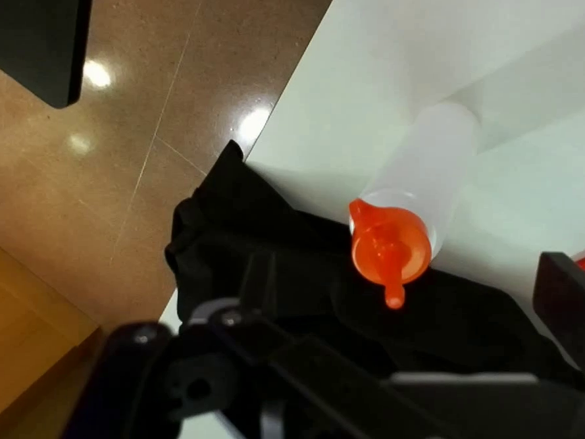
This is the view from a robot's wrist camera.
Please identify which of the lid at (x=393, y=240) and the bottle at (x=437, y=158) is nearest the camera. the lid
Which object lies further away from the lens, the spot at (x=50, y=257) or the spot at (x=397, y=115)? the spot at (x=50, y=257)
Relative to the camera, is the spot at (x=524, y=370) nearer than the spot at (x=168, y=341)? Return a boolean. false
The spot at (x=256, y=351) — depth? 9.9 cm
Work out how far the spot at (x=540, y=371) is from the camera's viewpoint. 38.9 cm
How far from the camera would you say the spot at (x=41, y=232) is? 223.0 cm
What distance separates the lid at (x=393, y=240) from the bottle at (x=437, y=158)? 8.2 cm
